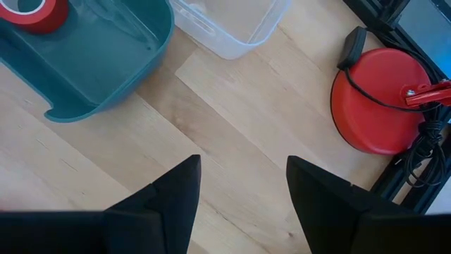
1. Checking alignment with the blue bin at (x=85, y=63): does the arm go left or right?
left
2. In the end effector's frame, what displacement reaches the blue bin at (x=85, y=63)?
left by 6.7 inches, up by 1.2 inches, forward by 6.9 inches
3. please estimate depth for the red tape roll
9.1 inches
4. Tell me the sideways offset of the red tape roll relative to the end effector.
left by 7.8 inches
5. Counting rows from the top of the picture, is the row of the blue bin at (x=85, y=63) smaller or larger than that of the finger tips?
smaller
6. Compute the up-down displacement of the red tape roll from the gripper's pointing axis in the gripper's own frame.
up by 2.9 inches
